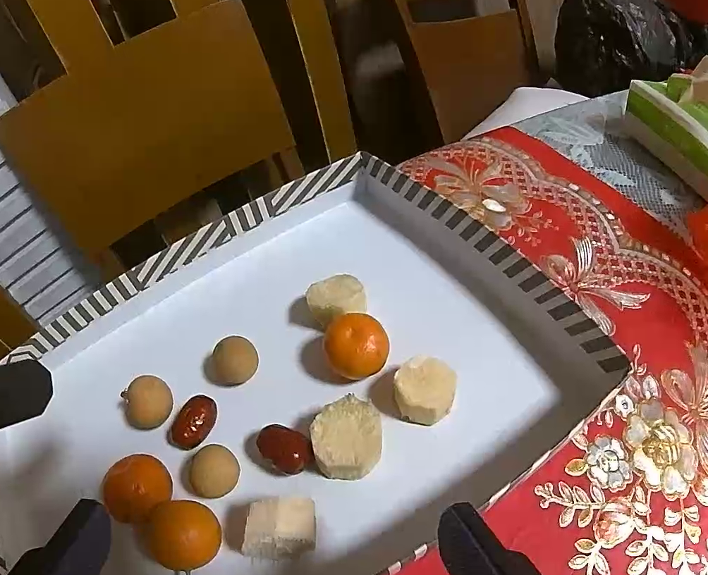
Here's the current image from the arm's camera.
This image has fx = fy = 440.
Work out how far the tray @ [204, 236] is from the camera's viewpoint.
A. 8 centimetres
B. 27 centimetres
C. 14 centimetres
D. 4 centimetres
B
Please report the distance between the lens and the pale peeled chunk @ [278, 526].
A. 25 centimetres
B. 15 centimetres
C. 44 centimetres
B
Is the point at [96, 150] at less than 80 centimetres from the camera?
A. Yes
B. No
A
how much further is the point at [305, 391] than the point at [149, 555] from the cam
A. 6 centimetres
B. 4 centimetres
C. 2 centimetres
A
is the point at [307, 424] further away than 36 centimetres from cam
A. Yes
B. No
B
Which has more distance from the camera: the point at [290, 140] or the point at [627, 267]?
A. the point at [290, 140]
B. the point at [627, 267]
A
